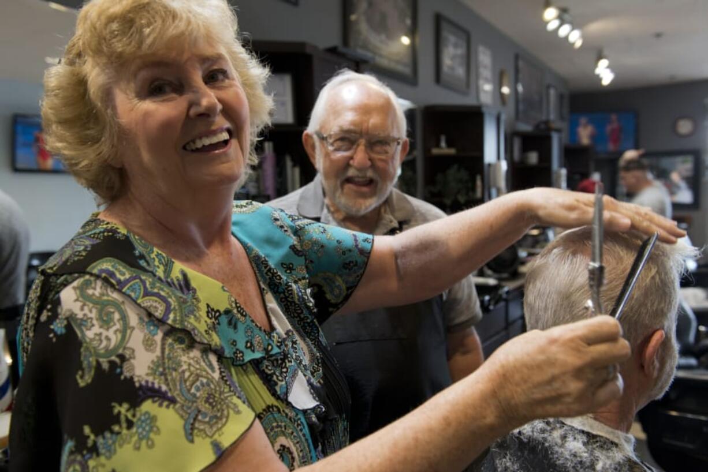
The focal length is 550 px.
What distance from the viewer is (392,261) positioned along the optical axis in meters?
1.29

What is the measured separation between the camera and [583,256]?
3.71ft

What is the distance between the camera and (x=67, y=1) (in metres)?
2.04

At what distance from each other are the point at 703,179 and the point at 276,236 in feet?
35.7

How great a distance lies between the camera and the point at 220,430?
71 cm

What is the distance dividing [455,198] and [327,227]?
3.73 metres

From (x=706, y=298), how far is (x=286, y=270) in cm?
407

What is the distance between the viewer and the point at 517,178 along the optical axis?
735cm

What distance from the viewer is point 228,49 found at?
39.8 inches

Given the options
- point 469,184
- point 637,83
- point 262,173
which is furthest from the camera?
point 637,83

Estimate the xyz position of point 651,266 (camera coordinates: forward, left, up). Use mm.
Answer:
(1111, -606, -63)

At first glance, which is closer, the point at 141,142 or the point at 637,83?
the point at 141,142

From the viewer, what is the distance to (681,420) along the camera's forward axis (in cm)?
214

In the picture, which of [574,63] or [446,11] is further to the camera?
[574,63]

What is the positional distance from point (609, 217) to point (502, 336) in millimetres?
2529

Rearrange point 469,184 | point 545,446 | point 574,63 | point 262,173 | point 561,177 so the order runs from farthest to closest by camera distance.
1. point 574,63
2. point 561,177
3. point 469,184
4. point 262,173
5. point 545,446

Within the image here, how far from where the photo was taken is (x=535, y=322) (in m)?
1.22

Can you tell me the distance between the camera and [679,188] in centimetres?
1009

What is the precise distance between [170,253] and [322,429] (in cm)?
41

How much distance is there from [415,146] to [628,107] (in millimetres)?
7523

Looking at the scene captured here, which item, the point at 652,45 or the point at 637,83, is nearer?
the point at 652,45

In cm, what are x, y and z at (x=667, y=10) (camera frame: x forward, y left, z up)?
(593, -341, 245)

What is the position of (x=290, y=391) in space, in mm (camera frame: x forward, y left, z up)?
(916, 106, -261)
